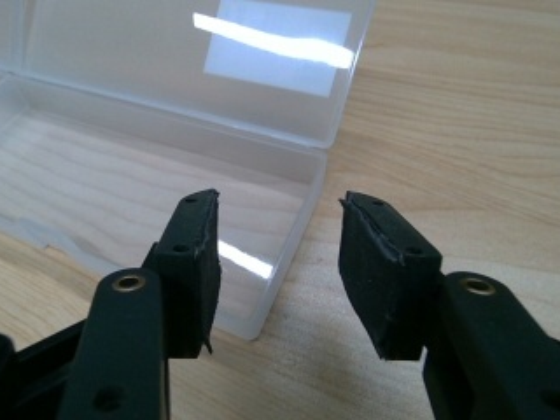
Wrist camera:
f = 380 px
Operator: From this vantage point, how far off is the spot at pixel x=287, y=226?
Robot: 5.9 in
Operator: From this vantage point, how far off is the spot at pixel x=434, y=263?
Robot: 2.9 in
Operator: From this vantage point, how far off is the spot at pixel x=364, y=76?
Robot: 7.9 in
Operator: From this vantage point, how far off is the spot at pixel x=139, y=296?
Robot: 2.5 in
Operator: From this vantage point, how far off is the spot at pixel x=230, y=69?
Robot: 6.2 in
Operator: From this vantage point, how far off is the spot at pixel x=46, y=256?
Robot: 5.7 in
Operator: Can you tell how far the spot at pixel x=18, y=244 is from the camera?
Robot: 5.8 in
